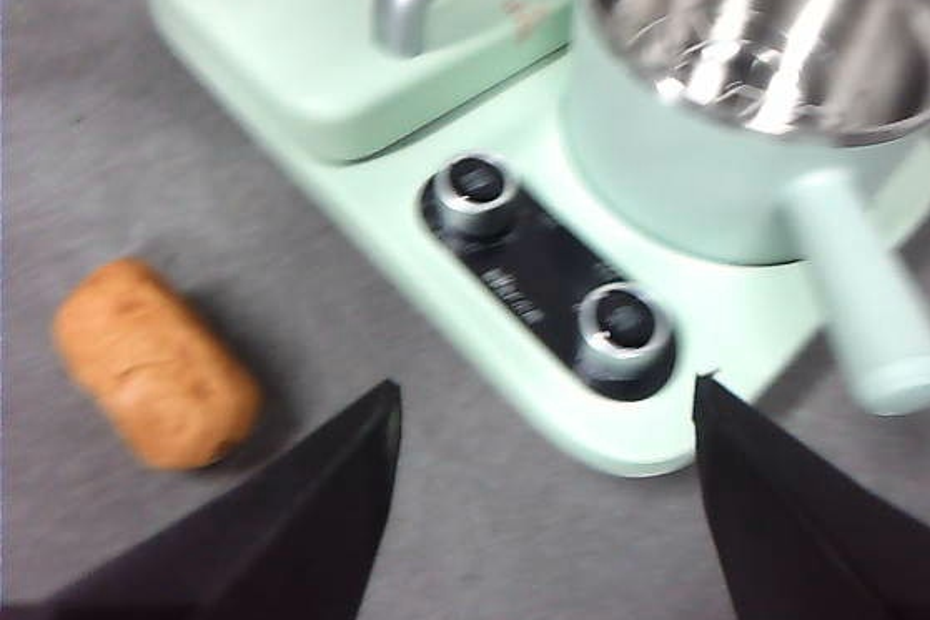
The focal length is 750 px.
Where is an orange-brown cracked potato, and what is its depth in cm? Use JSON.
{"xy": [155, 363], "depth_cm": 28.5}
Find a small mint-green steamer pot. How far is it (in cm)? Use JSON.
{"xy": [757, 77], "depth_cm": 36.2}
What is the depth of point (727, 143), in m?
0.269
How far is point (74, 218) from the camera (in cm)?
37.2
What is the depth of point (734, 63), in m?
0.363
